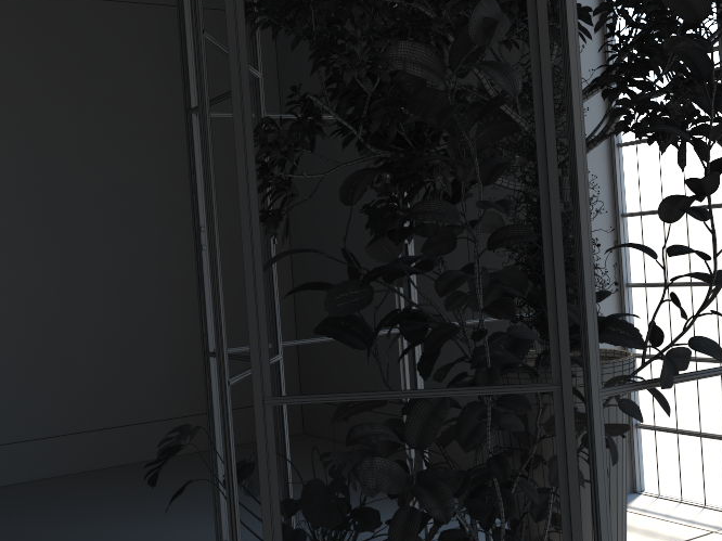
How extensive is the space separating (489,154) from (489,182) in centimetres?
59

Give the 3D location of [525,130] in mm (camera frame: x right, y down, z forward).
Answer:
(605, -515, 3557)

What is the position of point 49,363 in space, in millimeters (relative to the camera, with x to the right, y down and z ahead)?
(-2429, 726, 7447)

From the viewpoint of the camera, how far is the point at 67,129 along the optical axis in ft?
24.9

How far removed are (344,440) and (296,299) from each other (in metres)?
1.36

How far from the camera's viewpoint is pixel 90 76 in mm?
7691

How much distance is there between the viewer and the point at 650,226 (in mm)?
5630

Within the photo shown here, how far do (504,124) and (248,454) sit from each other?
5.19m

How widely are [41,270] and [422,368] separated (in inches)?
196

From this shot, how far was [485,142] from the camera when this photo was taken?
3.34 meters

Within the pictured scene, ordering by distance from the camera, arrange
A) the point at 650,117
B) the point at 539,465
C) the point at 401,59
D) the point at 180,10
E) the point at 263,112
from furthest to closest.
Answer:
1. the point at 180,10
2. the point at 263,112
3. the point at 539,465
4. the point at 650,117
5. the point at 401,59

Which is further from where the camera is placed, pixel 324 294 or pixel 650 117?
pixel 324 294

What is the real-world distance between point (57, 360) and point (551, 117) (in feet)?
19.4

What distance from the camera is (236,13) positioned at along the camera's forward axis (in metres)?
2.53

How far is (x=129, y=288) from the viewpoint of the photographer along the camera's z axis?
7813 millimetres

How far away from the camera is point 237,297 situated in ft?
27.3

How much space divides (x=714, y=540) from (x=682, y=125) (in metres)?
2.72

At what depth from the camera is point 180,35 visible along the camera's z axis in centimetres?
441

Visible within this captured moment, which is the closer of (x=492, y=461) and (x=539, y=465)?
(x=492, y=461)

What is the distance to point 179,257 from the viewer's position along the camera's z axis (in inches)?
317

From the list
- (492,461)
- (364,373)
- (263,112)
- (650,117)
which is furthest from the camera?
(364,373)

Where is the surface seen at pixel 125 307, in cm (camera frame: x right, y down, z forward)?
(-192, 30, 778)

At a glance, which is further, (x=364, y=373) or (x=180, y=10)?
(x=364, y=373)
